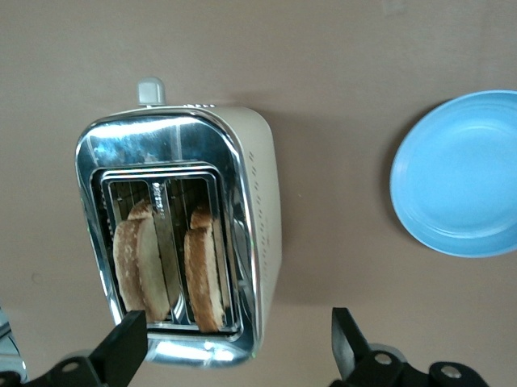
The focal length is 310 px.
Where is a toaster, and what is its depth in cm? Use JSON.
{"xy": [176, 157], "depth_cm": 24.4}
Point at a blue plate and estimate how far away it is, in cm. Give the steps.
Position in the image: (453, 183)
Edges: (453, 100), (453, 255)
Size in the image = 255 − 100 = 155 px
Actual size ≈ 19.2 cm
Distance from the camera = focal length × actual size / size in the image = 310 × 19.2 / 155 = 38.4 cm
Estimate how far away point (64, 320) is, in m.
0.564
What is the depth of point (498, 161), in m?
0.367
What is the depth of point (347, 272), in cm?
44.8
